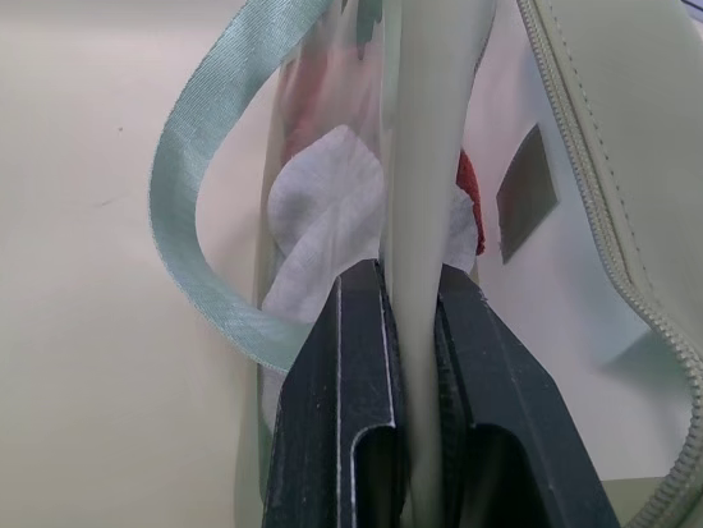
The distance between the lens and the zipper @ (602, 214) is 8.8cm.
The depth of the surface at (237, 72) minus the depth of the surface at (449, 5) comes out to 5.8cm.
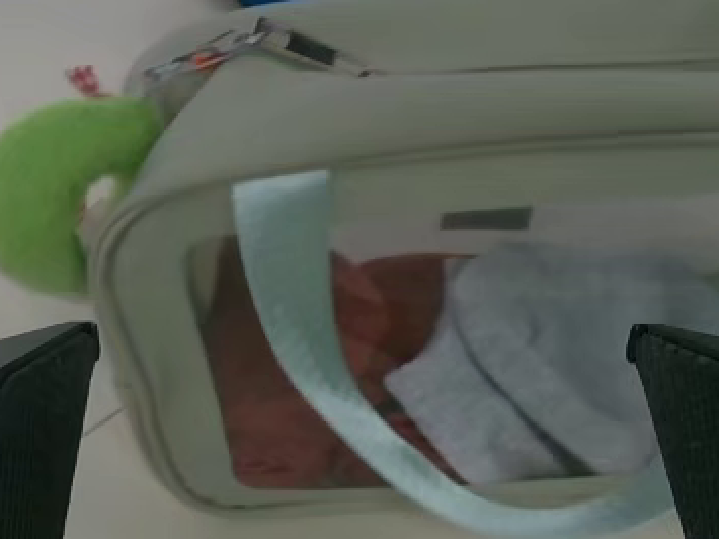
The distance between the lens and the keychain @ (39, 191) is 19.5cm.
